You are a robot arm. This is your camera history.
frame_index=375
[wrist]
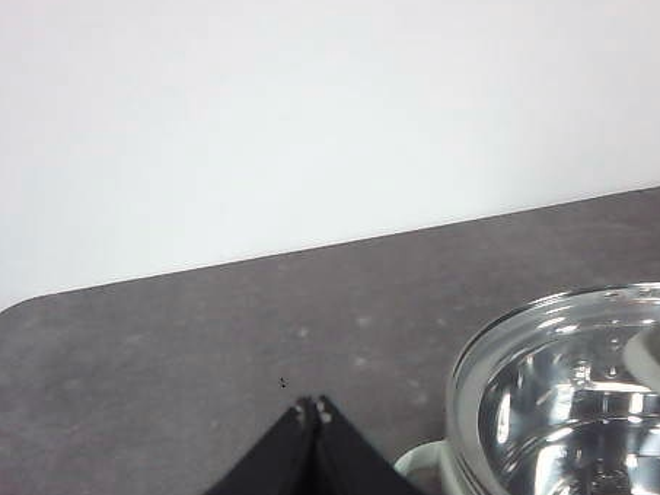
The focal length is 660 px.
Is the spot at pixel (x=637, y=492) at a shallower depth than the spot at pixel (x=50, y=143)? Yes
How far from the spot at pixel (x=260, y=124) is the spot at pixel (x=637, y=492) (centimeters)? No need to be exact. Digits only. 56
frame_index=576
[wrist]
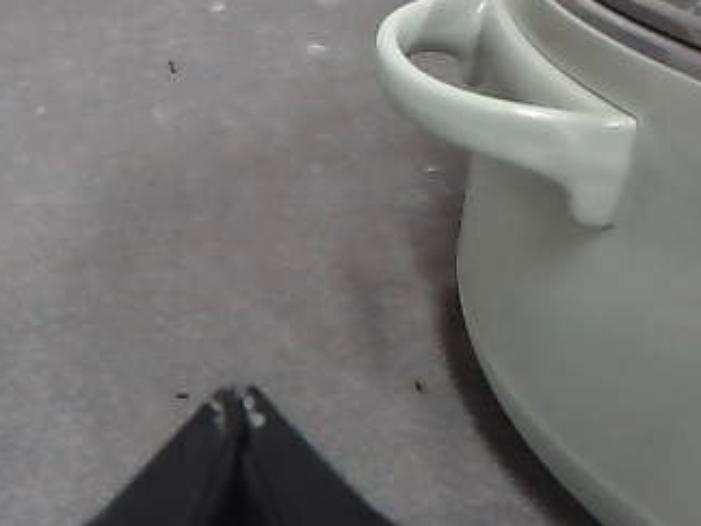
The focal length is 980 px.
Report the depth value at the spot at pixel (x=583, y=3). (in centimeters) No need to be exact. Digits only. 21
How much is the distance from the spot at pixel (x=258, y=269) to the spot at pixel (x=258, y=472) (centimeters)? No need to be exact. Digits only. 25
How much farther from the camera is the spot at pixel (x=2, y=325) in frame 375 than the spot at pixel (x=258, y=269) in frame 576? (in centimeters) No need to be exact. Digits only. 42
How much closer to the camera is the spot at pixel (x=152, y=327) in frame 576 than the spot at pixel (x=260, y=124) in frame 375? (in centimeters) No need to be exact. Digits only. 47
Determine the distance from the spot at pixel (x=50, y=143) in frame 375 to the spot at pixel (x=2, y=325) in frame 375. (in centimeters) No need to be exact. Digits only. 22
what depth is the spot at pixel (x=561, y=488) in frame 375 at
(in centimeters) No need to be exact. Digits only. 43
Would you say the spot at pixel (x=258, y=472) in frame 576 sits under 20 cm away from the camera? Yes
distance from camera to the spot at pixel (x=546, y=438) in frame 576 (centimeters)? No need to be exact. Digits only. 25
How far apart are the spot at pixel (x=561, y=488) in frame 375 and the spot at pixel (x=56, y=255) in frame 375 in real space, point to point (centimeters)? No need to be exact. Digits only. 64
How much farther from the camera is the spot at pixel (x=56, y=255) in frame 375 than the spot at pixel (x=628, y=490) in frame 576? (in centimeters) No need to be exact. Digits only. 59
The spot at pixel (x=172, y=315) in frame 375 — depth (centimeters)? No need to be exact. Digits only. 75
